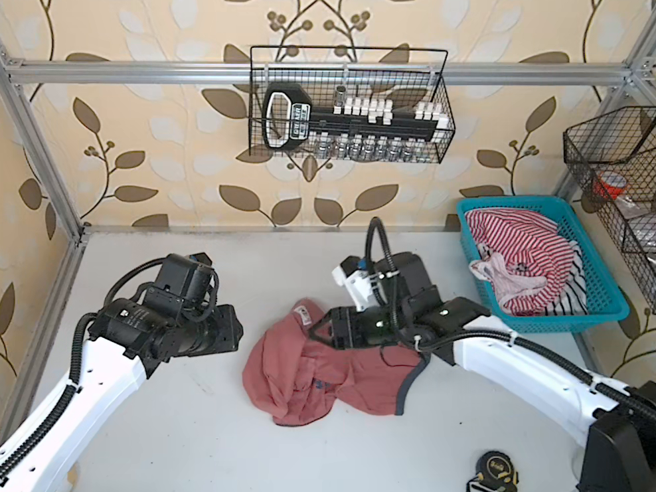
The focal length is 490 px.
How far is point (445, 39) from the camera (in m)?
0.897
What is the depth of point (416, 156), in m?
0.904
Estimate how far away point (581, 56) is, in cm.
92.5
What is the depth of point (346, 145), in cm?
88.9
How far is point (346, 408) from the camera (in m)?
0.929
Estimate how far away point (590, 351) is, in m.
1.069
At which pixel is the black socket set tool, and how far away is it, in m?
(350, 128), 0.855 m
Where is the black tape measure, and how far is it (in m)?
(481, 485), 0.835 m
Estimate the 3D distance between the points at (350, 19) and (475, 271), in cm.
53.9
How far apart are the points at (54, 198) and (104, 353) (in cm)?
80.3
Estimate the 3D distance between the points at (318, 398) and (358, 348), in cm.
22.1
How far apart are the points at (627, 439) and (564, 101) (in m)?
0.795
